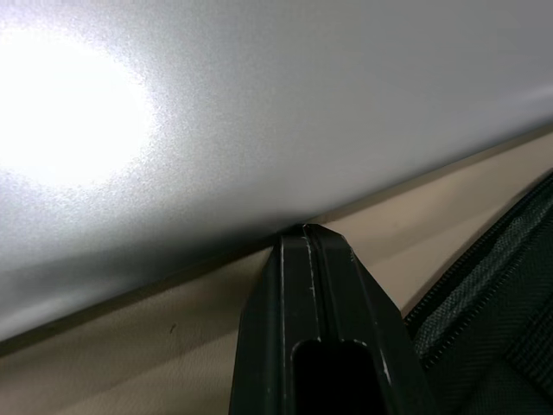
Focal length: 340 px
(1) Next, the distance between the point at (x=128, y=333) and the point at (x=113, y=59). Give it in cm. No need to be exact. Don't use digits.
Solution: Seven centimetres
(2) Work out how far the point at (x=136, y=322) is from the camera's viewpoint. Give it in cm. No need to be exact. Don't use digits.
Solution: Nine centimetres
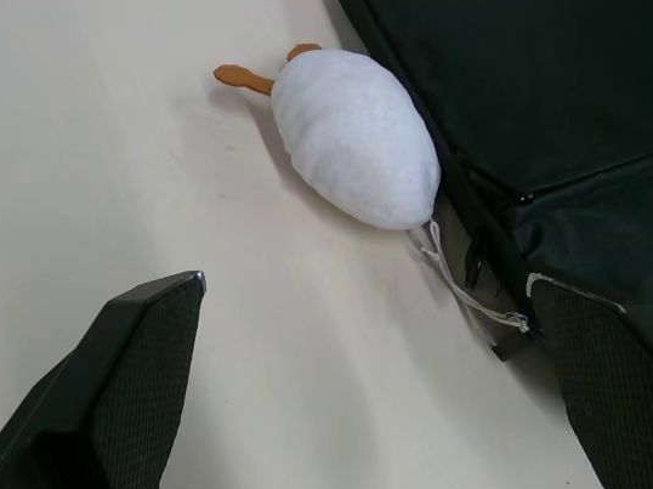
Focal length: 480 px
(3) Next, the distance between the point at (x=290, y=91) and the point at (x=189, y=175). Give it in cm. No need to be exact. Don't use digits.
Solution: Six centimetres
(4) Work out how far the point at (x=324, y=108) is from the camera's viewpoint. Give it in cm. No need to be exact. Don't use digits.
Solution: Twenty centimetres
